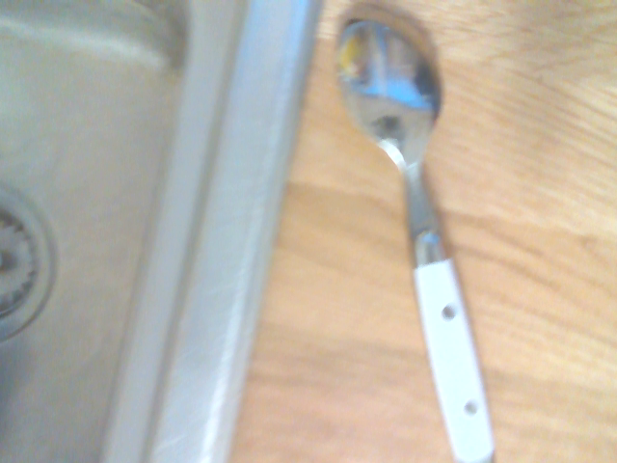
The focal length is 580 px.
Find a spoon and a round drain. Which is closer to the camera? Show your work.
Spoon: pixel (388, 77), depth ~ 20.5 cm
Round drain: pixel (26, 253), depth ~ 41.1 cm
Compare the depths: 20.5 < 41.1
Answer: spoon
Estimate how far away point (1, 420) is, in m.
0.410
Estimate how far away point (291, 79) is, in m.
0.206
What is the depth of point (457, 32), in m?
0.209
